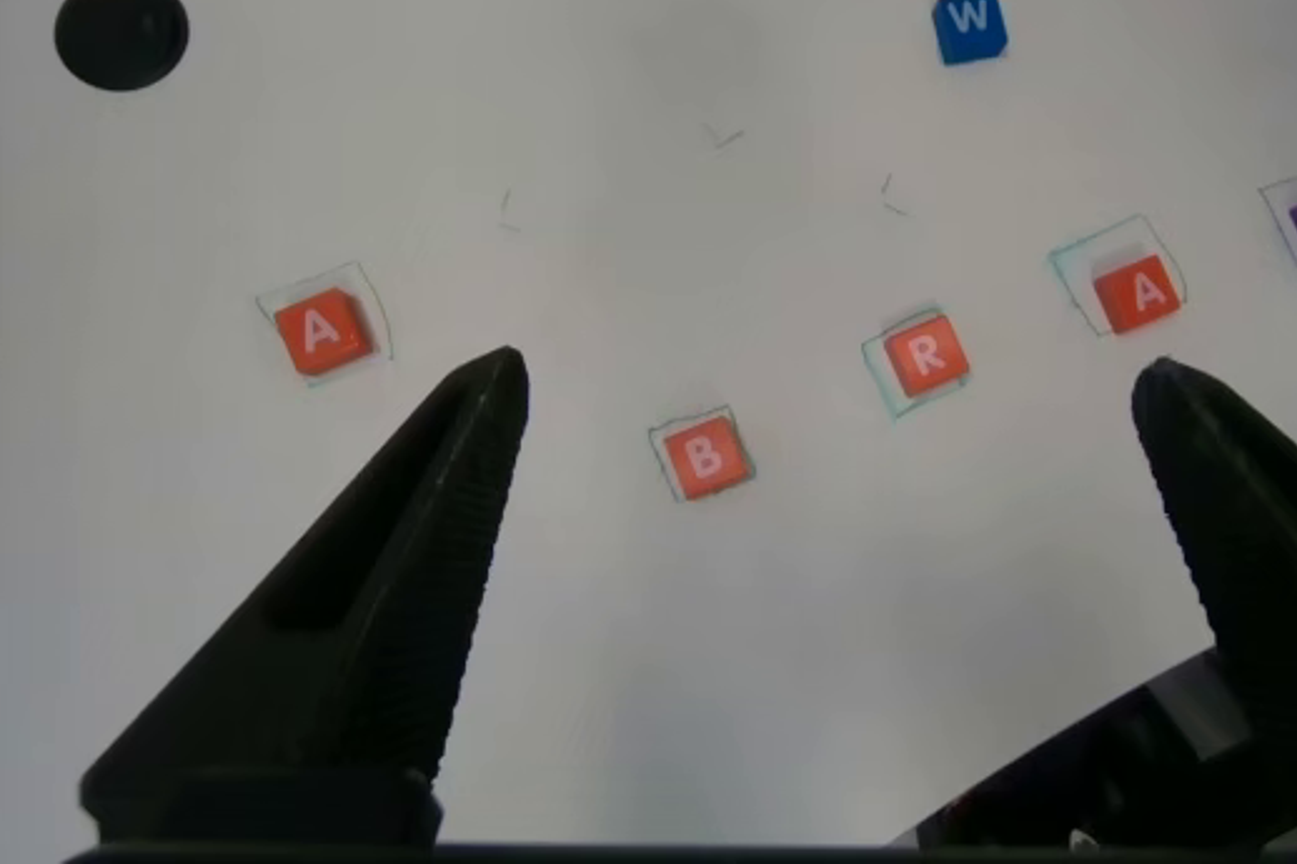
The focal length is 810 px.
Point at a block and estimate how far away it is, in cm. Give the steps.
Location: (967, 16)
Endpoints: (938, 32), (1002, 20)
Size in pixels = sqrt((1002 - 938)^2 + (32 - 20)^2) = 65 px
True size: about 3.3 cm
Depth = focal length * true size / size in pixels = 810 * 3.3 / 65 = 41.1 cm
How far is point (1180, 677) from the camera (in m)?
0.386
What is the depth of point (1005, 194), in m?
0.404
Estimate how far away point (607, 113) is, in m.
0.392
